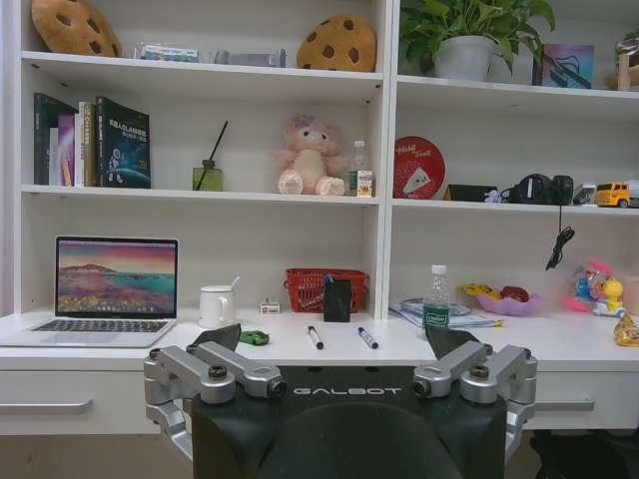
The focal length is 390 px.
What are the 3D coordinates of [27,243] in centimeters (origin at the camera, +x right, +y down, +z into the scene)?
(-76.1, 0.4, 102.6)

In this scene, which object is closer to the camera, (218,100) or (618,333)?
(618,333)

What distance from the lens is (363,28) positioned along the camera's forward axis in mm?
1129

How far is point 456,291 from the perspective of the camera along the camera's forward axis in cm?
132.8

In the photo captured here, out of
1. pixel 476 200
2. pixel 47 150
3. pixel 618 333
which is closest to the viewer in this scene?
pixel 618 333

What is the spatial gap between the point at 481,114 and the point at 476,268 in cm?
52.5

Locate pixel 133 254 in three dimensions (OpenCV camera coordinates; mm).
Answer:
(-444, 31, 955)

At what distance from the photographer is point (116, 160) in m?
1.099

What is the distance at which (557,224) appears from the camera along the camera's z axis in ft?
4.414

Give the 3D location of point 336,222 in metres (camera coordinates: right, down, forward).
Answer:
(0.077, -0.068, 1.294)

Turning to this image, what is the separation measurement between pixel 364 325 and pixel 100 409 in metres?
0.615

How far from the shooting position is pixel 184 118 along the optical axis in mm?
1243

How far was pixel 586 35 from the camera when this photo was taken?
4.305 ft

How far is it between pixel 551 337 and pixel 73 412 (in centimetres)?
105.5

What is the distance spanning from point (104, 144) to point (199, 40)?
454mm

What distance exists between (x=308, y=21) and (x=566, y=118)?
0.927m

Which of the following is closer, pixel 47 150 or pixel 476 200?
pixel 47 150

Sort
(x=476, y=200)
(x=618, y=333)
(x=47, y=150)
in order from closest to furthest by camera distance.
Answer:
(x=618, y=333) → (x=47, y=150) → (x=476, y=200)

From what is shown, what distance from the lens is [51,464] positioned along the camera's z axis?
1183mm

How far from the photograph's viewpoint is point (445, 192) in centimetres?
126.8

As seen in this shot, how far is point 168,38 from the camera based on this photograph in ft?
3.938

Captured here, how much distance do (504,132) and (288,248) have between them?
2.750ft

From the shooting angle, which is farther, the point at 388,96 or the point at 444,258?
the point at 444,258
